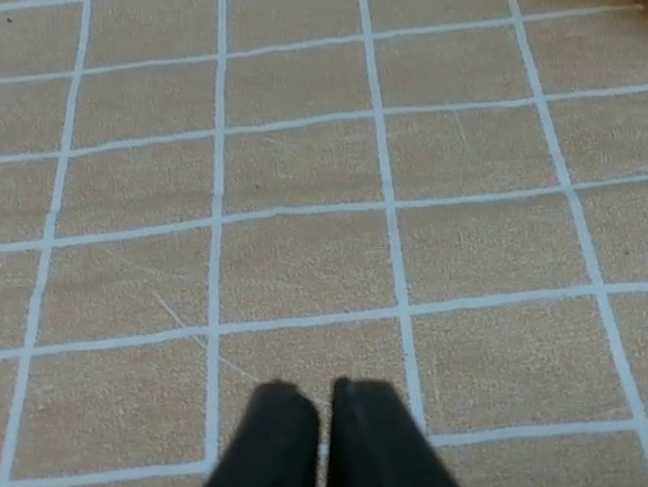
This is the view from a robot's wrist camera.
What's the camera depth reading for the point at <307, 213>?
Maybe 317 millimeters.
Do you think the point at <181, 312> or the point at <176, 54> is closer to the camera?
The point at <181, 312>, it seems.
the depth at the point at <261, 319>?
Around 292 millimeters.
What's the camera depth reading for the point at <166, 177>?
Looks like 334 millimeters.
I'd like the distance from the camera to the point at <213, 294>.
That's 300 millimeters.
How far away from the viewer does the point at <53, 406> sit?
I'd estimate 281 millimeters.
